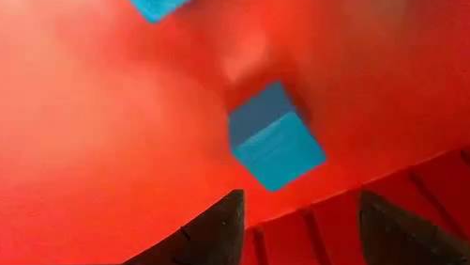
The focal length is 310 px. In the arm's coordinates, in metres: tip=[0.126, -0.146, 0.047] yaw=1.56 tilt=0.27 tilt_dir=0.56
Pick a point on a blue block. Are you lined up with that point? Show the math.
Blue block: at (277, 149)
Where the gripper would land: (289, 148)
Gap right in the picture ≈ -0.006 m
Gap up in the picture ≈ 0.000 m
Picture right, in the arm's axes = (cos(yaw), sin(yaw)) = (cos(1.56), sin(1.56)) = (0.011, 1.000)
Picture up, in the arm's axes = (-sin(yaw), cos(yaw)) = (-1.000, 0.011)
Move = gap right * picture right + gap up * picture up = -0.006 * (0.011, 1.000) + 0.000 * (-1.000, 0.011) = (0.000, -0.006) m
Target = tip + move = (0.126, -0.146) + (0.000, -0.006) = (0.126, -0.152) m
Length of the move = sqrt(0.000^2 + (-0.006)^2) = 0.006 m
Lined up (within 0.02 m)? 0.006 < 0.02, so yes
